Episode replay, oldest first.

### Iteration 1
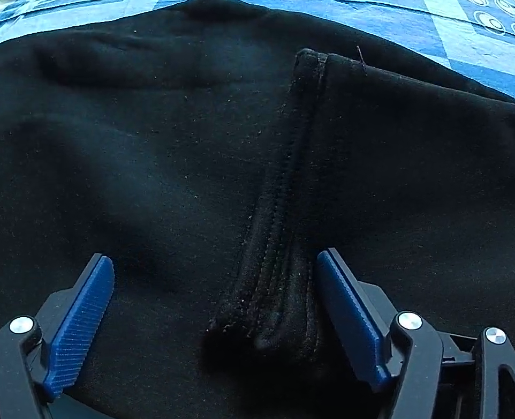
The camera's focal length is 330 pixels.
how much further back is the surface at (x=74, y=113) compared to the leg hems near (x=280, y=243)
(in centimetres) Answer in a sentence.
It's 2.9 cm farther away.

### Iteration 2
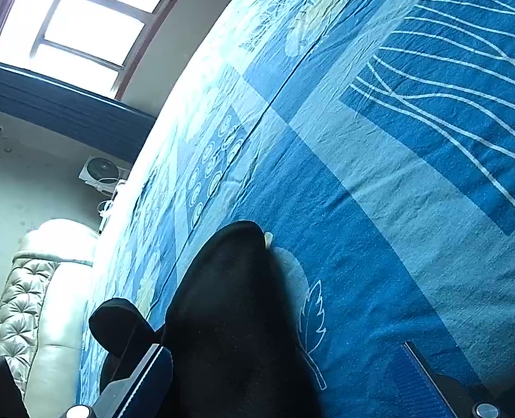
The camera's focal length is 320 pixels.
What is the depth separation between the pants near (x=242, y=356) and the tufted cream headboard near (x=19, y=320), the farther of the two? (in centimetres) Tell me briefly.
Estimated 110.3 cm.
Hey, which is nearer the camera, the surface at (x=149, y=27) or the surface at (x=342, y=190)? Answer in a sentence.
The surface at (x=342, y=190) sits closer.
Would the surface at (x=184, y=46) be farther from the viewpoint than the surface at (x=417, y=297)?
Yes
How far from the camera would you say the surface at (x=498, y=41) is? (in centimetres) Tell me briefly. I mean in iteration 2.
About 11.5 cm.
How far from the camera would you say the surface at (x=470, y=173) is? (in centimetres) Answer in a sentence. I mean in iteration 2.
It's 11.2 cm away.
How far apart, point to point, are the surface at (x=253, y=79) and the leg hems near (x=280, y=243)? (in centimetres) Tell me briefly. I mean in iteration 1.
Just about 8.5 cm.
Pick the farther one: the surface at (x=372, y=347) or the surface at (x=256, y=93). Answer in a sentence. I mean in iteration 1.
The surface at (x=256, y=93) is the more distant one.
